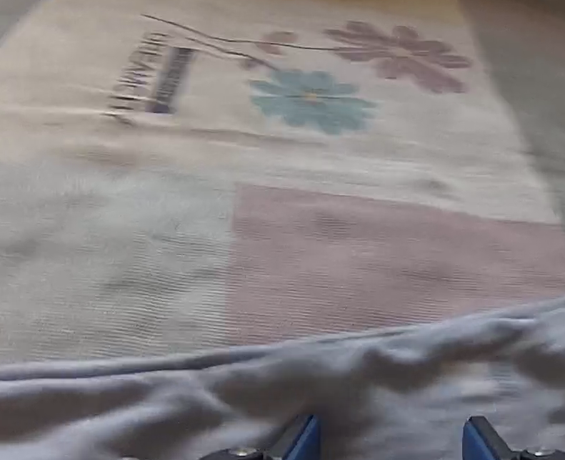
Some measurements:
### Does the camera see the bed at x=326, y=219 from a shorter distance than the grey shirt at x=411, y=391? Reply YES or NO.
NO

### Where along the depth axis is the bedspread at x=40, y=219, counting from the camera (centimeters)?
21.1

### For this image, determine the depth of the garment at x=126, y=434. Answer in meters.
0.152

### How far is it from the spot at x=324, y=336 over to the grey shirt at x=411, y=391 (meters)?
0.038

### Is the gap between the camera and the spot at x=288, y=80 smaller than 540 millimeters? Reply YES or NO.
YES

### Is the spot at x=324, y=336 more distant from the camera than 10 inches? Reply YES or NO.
NO

